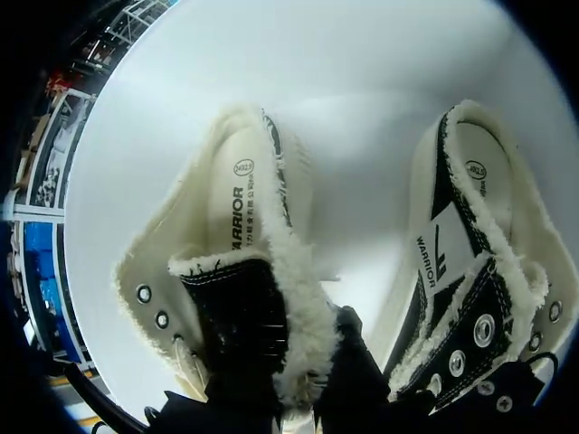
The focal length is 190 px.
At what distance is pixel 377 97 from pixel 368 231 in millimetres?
115

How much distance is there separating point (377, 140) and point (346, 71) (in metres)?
0.06

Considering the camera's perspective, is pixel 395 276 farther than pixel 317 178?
No

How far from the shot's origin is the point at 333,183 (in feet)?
0.45

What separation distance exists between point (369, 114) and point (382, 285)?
0.436 feet

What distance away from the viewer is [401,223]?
0.12 m

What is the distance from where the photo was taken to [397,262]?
11.9 cm

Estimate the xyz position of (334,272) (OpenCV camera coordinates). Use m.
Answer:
(0.028, 0.036, 0.134)

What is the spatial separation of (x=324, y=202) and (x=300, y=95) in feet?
0.33

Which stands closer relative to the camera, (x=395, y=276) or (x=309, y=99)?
(x=395, y=276)

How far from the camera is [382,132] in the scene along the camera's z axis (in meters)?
0.12

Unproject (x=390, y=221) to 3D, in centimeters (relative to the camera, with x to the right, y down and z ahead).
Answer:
(6.6, -0.1, 12.2)

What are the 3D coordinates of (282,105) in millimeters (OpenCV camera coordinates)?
(-12, -109, 152)

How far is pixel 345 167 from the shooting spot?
0.441 feet

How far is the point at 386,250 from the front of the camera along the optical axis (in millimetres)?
122

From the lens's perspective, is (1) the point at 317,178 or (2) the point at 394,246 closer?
(2) the point at 394,246

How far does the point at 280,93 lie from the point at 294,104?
0.02 meters

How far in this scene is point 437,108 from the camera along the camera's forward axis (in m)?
0.11

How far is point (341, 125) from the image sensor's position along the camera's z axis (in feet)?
0.45

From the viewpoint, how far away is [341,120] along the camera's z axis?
0.448 ft

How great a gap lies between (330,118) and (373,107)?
0.126 ft
